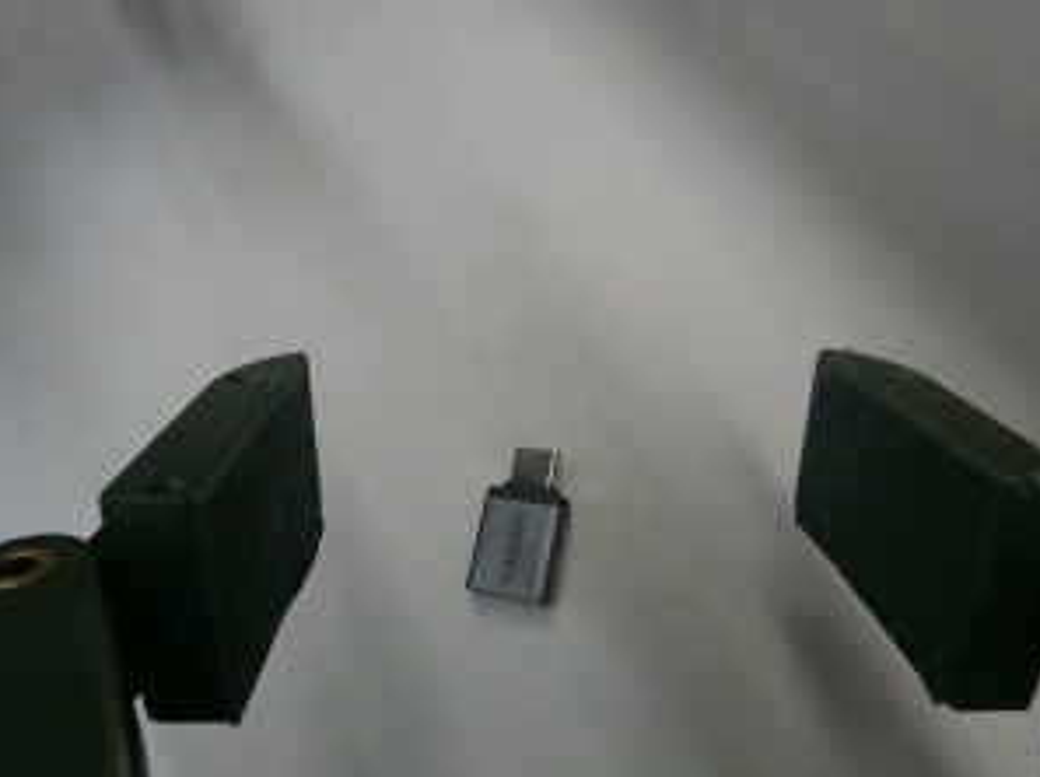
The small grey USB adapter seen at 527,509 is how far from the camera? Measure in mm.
128 millimetres.
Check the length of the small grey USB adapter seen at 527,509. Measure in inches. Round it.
1 inch.
